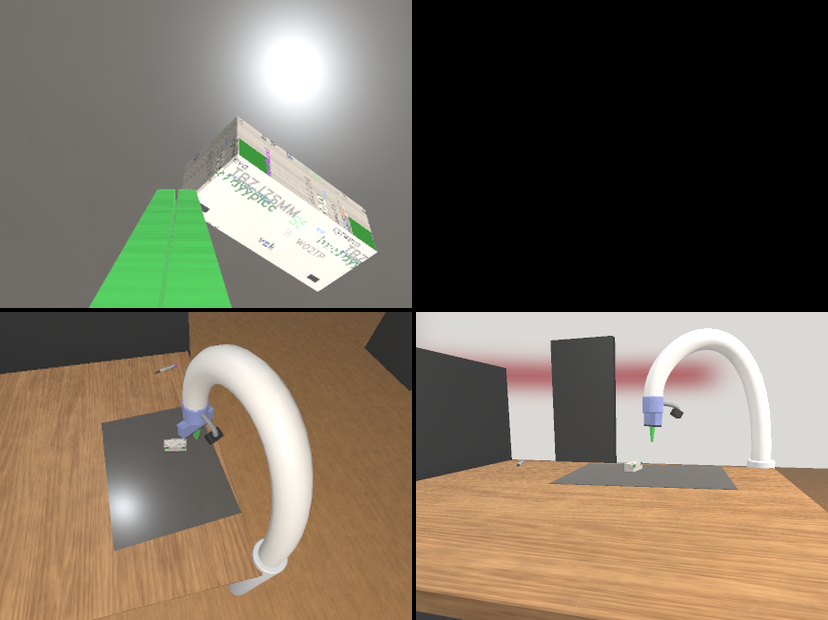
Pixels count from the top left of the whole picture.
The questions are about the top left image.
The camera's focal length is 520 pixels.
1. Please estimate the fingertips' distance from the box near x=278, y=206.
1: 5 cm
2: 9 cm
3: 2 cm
2: 9 cm
